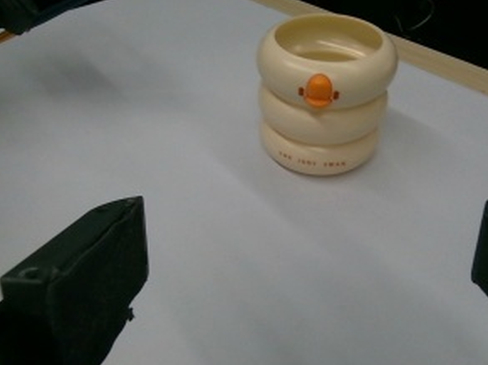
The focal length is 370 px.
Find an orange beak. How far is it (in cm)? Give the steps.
Position in the image: (326, 91)
Edge pixels: (318, 74), (318, 106)
Size in pixels = 106 − 74 = 32 px
Physical size ≈ 2.0 cm
Depth = focal length × physical size ÷ size in pixels = 370 × 2.0 ÷ 32 = 23.1 cm
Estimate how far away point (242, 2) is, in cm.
55.5
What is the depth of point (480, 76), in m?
0.46
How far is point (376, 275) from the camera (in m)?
0.24
